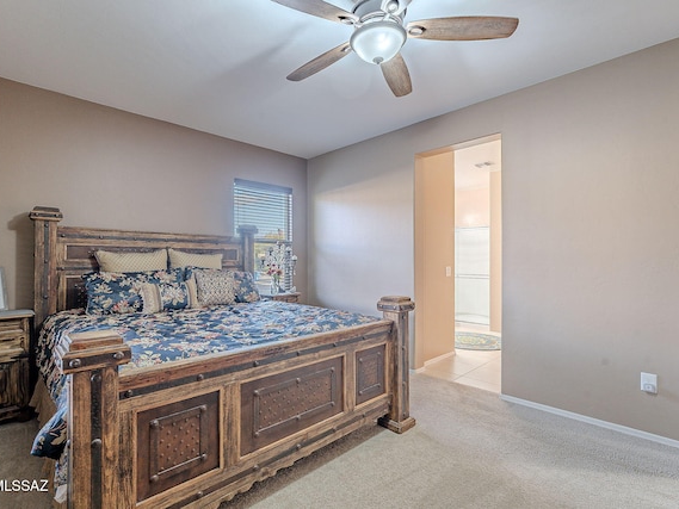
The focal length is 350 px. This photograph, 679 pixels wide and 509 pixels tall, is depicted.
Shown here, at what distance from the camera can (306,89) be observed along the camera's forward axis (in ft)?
10.2

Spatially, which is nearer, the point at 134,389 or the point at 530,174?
the point at 134,389

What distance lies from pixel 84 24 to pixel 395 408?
10.8 feet

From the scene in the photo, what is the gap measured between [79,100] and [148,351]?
2.93 m

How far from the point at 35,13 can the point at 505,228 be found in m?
3.80

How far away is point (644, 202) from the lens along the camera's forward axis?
8.44ft

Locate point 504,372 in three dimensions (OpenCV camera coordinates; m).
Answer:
(1.48, 1.07, 3.20)

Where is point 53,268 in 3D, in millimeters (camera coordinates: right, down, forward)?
(-2490, 124, 2914)

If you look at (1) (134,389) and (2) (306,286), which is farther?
(2) (306,286)

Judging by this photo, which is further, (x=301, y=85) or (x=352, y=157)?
(x=352, y=157)

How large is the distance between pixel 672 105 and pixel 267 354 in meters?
3.15

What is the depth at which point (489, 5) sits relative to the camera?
6.88ft

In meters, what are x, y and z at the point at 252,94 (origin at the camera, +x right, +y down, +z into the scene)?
(-0.81, -1.47, 3.16)

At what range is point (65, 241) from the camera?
3050mm

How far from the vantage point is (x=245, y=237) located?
14.2 ft

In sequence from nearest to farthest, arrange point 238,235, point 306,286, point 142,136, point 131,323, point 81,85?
point 131,323 → point 81,85 → point 142,136 → point 238,235 → point 306,286

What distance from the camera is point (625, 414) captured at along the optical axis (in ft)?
8.56

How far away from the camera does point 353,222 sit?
15.1ft

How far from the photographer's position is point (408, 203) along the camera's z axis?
3996 millimetres

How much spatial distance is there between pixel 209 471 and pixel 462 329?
5.60m

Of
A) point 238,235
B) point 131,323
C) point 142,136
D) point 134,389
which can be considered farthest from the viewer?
point 238,235

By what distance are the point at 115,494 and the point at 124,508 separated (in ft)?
0.28

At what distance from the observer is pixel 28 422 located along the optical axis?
2557 millimetres
